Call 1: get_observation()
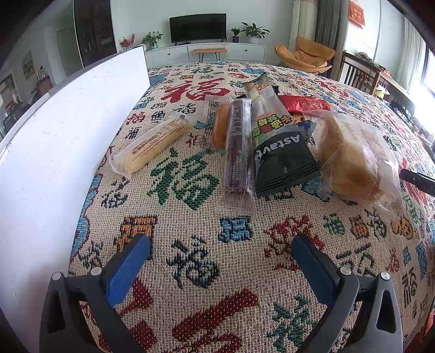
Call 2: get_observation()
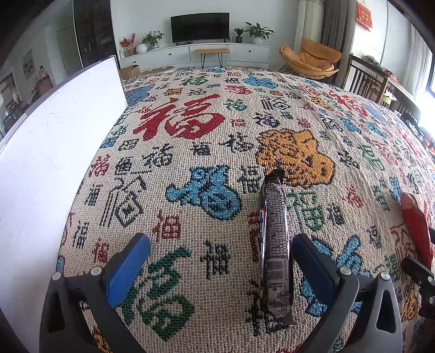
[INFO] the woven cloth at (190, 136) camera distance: 17.8 centimetres
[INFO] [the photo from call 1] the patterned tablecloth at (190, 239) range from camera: 11.2 centimetres
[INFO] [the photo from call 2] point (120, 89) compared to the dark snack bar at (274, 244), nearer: The dark snack bar at (274, 244)
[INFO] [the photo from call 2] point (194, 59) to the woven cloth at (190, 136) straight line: 252.0 centimetres
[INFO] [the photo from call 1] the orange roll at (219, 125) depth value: 16.0 centimetres
